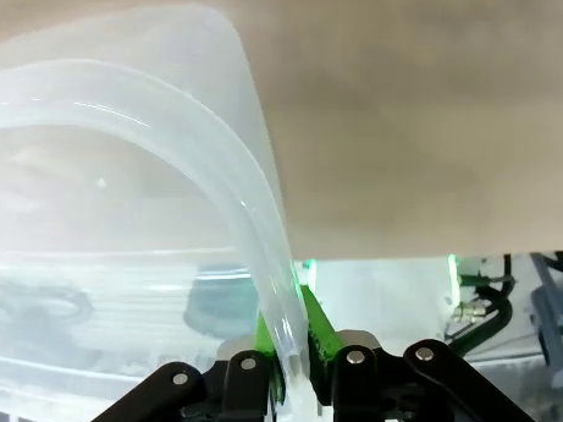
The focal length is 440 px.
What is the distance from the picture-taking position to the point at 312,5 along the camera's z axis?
0.515ft

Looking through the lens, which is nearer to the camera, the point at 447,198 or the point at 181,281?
the point at 447,198

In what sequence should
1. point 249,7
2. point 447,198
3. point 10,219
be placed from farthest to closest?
point 10,219, point 447,198, point 249,7

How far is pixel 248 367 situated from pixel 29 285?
0.24 metres

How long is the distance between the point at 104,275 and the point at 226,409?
0.21m

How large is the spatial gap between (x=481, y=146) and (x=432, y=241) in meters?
0.07

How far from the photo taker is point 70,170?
0.742ft

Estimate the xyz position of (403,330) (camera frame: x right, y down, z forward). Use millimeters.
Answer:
(102, 100, 354)

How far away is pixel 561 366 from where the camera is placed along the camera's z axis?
1606 mm

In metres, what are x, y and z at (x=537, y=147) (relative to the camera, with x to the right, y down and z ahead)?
(0.127, -0.031, 0.194)

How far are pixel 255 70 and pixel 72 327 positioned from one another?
20.2 cm

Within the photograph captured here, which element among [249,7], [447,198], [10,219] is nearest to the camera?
[249,7]

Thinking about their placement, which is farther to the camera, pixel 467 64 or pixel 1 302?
pixel 1 302

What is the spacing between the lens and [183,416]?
0.10 metres

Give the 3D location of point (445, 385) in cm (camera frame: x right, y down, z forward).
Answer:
(4.1, 4.4, 10.1)

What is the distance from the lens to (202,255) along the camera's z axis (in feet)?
0.86

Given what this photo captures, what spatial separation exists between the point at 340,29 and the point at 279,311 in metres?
0.11

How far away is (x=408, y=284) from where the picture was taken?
1.217 ft

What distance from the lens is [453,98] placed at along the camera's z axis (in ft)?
0.59

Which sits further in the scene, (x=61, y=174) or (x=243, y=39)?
(x=61, y=174)

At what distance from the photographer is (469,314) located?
0.43m

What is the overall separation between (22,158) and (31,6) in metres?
0.09

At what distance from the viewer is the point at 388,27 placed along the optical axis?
161 millimetres
